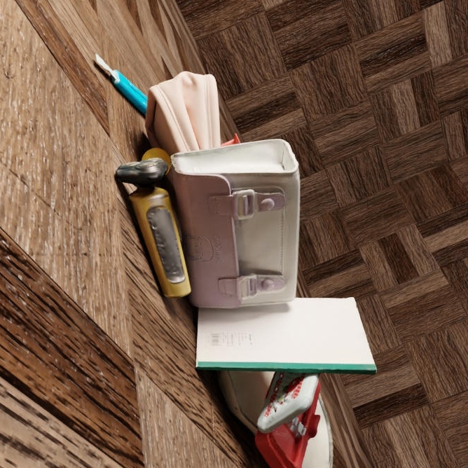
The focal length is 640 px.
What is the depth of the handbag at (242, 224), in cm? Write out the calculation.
Edge pixels: (236, 143), (236, 308)
Physical size across the view ~ 20.0 cm
Apparent size = 308 - 143 = 165 px
Distance = focal length * physical size / apparent size = 640 * 20.0 / 165 = 77.6 cm
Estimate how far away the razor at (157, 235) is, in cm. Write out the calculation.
Edge pixels: (143, 159), (167, 297)
Physical size across the view ~ 15.9 cm
Apparent size = sqrt((167 - 143)**2 + (297 - 159)**2) = 140 px
Distance = focal length * physical size / apparent size = 640 * 15.9 / 140 = 72.7 cm
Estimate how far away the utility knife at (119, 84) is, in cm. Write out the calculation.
Edge pixels: (95, 56), (146, 108)
Physical size across the view ~ 10.9 cm
Apparent size = sqrt((146 - 95)**2 + (108 - 56)**2) = 73 px
Distance = focal length * physical size / apparent size = 640 * 10.9 / 73 = 95.6 cm
